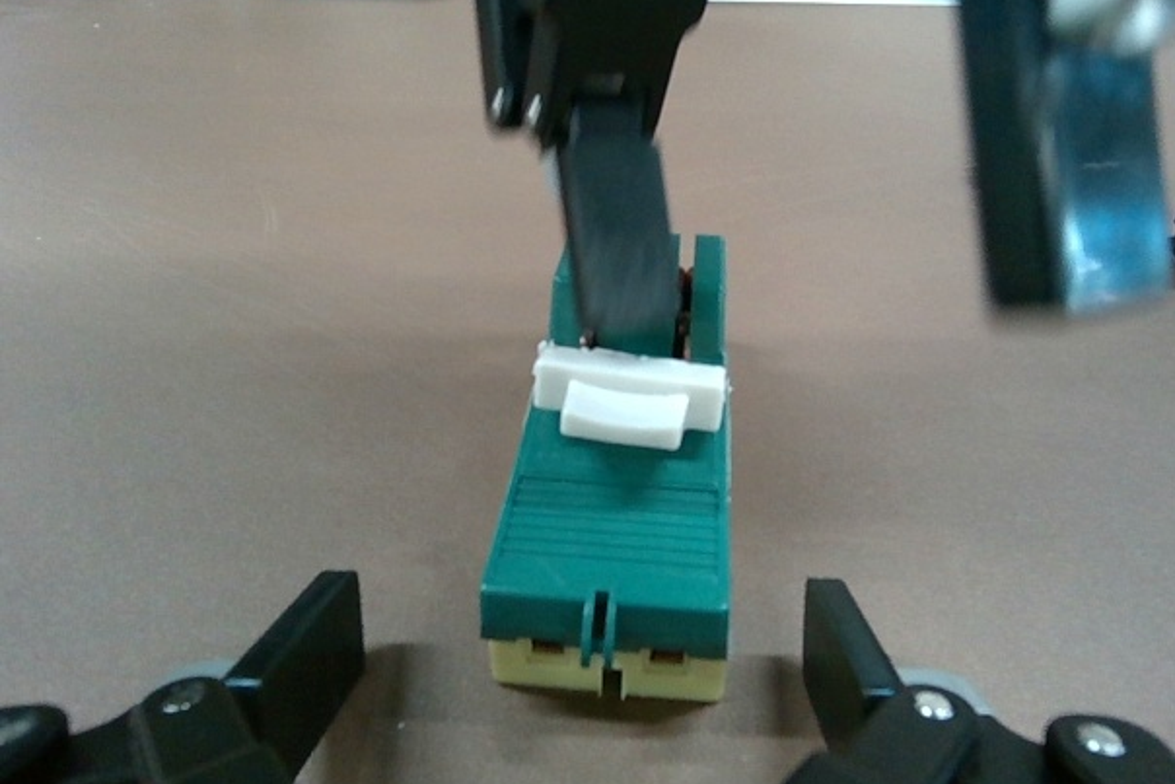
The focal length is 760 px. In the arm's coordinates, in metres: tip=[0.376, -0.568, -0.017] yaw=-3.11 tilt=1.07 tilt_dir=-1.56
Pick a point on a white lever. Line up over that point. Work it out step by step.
White lever: pixel (627, 395)
Where the gripper would land: (581, 620)
Gap right in the picture ≈ 0.010 m
Gap up in the picture ≈ 0.019 m
Picture right, in the arm's axes = (cos(yaw), sin(yaw)) = (cos(-3.11), sin(-3.11)) = (-1.000, -0.032)
Picture up, in the arm's axes = (-sin(yaw), cos(yaw)) = (0.032, -1.000)
Move = gap right × picture right + gap up × picture up = 0.010 × (-1.000, -0.032) + 0.019 × (0.032, -1.000) = (-0.009, -0.019) m
New position = tip + move = (0.376, -0.568) + (-0.009, -0.019) = (0.367, -0.587) m
Length of the move = √((-0.009)² + (-0.019)²) = 0.021 m
Lined up before the move (within 0.02 m)? 0.021 ≥ 0.02, so no
